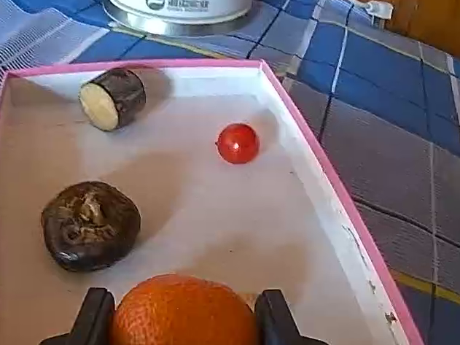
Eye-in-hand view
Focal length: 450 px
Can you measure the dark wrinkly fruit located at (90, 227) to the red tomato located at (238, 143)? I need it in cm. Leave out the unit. 10.7
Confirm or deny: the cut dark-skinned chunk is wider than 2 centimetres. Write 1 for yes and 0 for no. 1
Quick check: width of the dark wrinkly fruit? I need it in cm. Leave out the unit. 4.9
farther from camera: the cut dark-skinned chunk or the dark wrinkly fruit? cut dark-skinned chunk
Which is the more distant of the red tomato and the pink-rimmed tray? red tomato
